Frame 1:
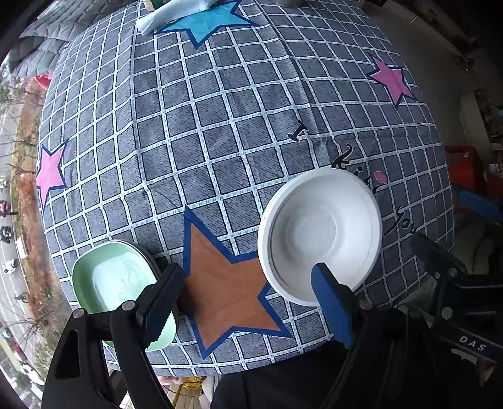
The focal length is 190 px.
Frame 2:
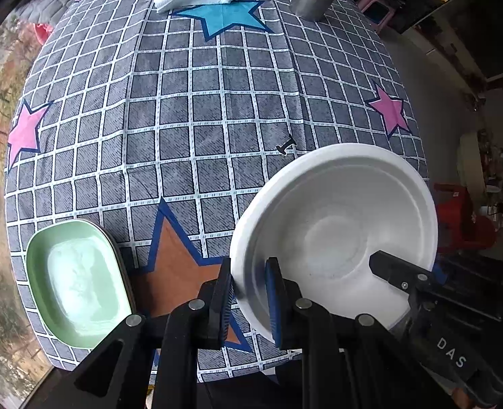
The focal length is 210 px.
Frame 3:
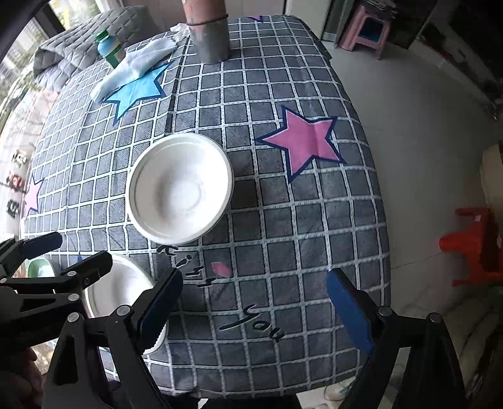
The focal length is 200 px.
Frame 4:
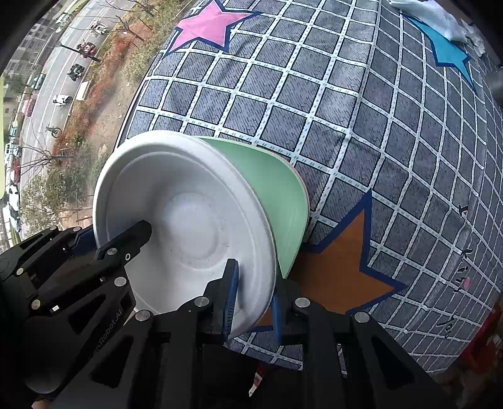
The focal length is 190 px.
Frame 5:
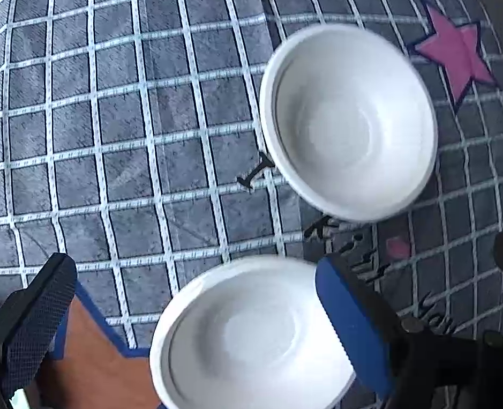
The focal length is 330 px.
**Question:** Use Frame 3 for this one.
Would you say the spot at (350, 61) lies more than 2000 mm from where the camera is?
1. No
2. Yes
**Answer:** 1.

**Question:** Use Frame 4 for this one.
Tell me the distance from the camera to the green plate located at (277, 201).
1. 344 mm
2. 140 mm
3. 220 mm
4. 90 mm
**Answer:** 2.

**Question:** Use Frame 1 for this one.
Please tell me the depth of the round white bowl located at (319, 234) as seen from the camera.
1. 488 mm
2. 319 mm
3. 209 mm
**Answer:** 3.

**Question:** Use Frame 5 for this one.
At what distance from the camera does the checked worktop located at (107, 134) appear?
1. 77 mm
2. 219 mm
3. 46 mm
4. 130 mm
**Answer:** 2.

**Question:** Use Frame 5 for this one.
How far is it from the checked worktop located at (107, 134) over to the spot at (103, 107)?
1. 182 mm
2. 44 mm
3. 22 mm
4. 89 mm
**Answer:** 3.

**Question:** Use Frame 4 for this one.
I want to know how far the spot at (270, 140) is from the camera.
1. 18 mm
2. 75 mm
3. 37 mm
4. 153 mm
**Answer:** 4.

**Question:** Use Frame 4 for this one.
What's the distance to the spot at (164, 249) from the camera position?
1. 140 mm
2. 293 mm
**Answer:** 1.

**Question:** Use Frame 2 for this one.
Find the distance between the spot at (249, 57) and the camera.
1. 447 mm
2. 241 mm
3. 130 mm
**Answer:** 2.

